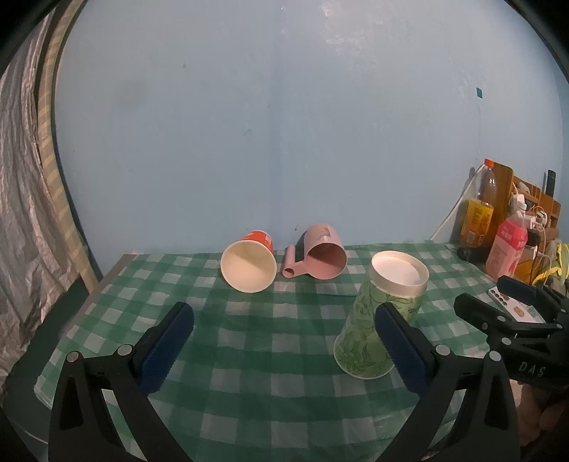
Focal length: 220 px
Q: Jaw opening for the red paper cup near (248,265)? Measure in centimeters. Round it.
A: ~9 cm
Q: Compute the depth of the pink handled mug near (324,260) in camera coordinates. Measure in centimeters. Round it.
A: ~41 cm
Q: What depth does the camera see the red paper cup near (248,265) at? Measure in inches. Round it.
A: ~15 in
